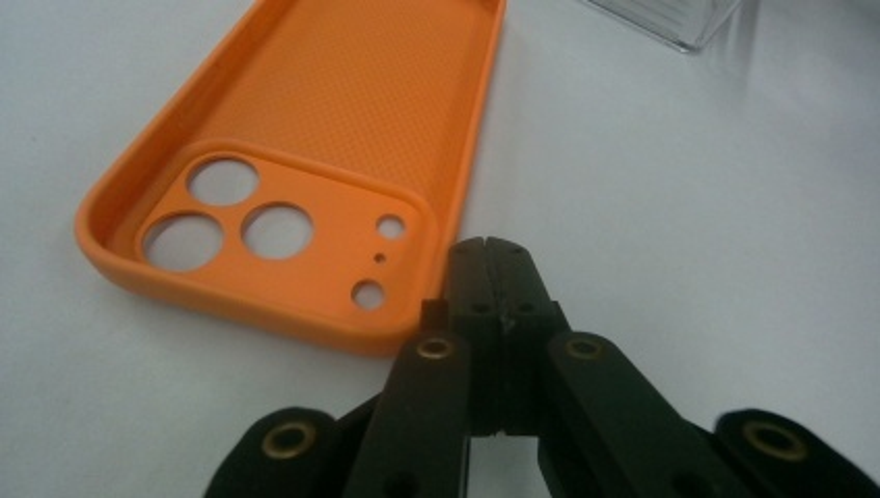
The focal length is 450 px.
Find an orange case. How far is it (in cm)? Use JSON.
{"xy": [335, 96], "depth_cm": 13.7}
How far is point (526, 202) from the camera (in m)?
0.135
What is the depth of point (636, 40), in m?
0.192
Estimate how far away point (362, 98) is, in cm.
13.9
